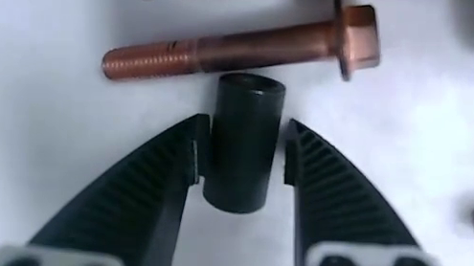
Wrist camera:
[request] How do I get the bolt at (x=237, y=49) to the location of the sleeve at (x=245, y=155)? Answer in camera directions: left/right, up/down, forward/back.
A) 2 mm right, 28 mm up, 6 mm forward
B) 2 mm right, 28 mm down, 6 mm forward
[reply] B) 2 mm right, 28 mm down, 6 mm forward
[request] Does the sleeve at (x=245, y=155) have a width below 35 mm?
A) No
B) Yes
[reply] B) Yes
